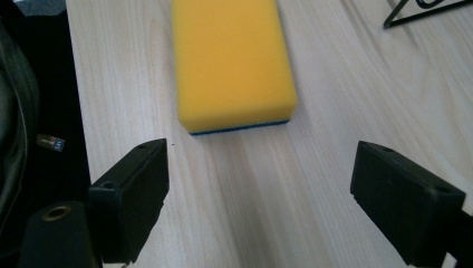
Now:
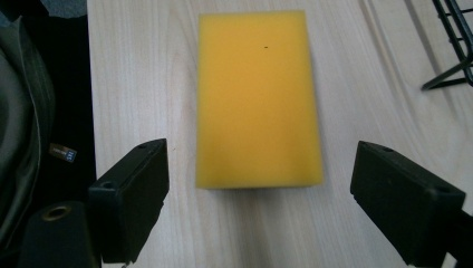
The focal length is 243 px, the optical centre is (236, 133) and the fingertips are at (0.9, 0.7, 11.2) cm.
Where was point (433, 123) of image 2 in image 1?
[397, 56]
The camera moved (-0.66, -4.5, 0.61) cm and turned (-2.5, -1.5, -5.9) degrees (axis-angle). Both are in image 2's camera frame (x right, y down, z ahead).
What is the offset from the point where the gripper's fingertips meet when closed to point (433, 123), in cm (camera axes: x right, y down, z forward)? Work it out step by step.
Match in image 1: (397, 56)
Lens distortion: small
Corrected for the turn = (397, 56) rotated by (2.5, 1.5, 5.9) degrees = (417, 61)
Parallax in y = 61 - 123 = -62 px
Pixels from centre = 61 - 133 = -72 px
Depth = (focal length × move down - pixels from centre × move ahead) / parallax = (243 × (-4.5) - (-72) × 0.61) / (-62) = (-1093.5 - (-43.92)) / (-62) = -1049.58 / (-62) = 16.9 cm
Right of the camera ≈ 13.9 cm
Down from the camera ≈ -0.7 cm
Offset = (right, down, depth) - fingertips = (13.9, -0.7, 16.9) - (0.9, 0.7, 11.2) = (13.0, -1.4, 5.7) cm
Between the fingers? no
